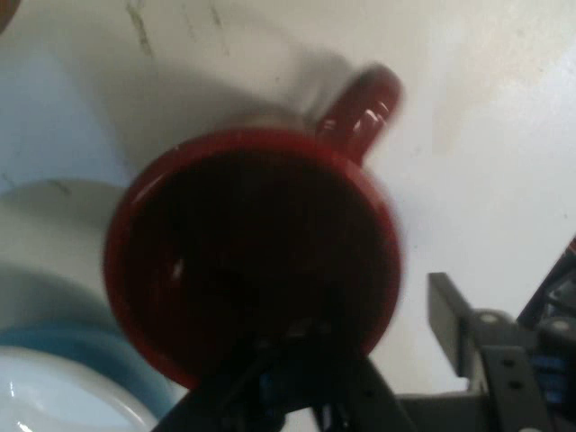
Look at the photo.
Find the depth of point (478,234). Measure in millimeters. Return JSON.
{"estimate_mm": 271}
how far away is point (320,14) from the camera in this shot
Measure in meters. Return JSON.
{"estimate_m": 0.241}
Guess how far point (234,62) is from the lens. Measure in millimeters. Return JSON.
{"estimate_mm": 249}
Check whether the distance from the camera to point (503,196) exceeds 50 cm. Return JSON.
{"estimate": false}
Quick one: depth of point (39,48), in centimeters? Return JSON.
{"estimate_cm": 25.0}
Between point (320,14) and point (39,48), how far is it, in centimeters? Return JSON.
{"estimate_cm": 12.9}
